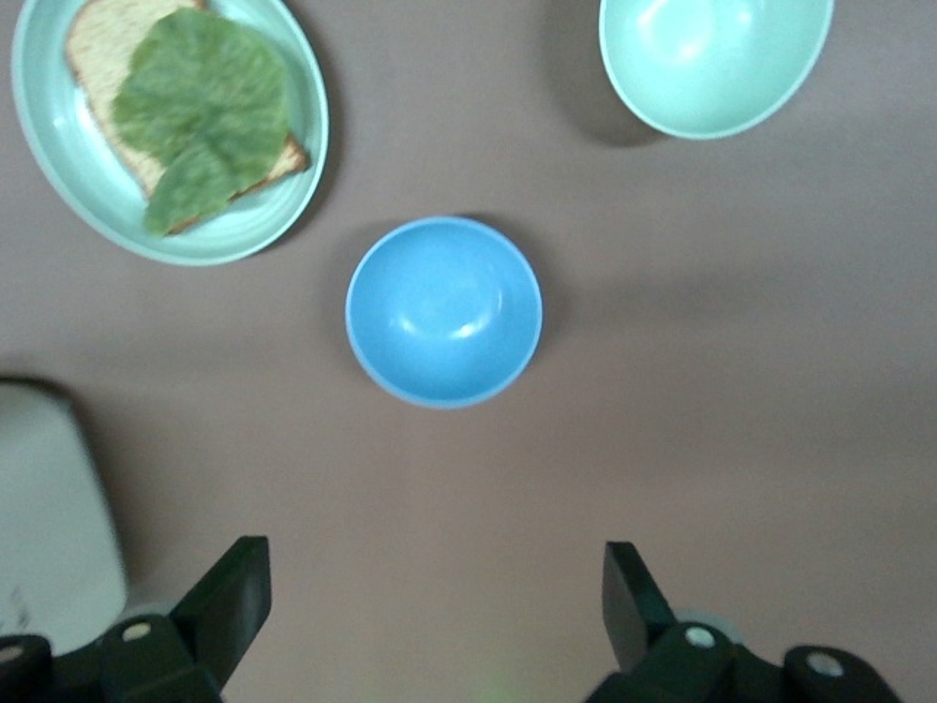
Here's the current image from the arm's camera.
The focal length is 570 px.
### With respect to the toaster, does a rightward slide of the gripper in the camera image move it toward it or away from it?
Away from it

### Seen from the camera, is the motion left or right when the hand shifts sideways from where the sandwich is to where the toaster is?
Left

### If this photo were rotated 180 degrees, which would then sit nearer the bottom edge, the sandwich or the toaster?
The sandwich

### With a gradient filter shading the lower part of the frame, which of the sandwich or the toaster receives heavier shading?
The toaster

